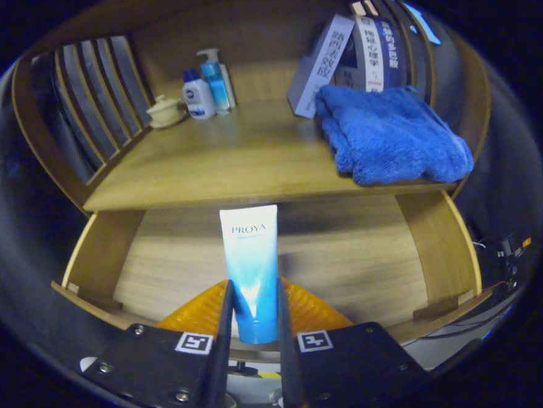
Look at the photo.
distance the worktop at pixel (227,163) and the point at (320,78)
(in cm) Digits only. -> 21.3
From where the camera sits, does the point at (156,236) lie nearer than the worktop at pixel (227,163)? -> No.
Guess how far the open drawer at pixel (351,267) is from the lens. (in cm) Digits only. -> 24.5
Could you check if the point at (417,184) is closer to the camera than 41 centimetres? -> Yes.
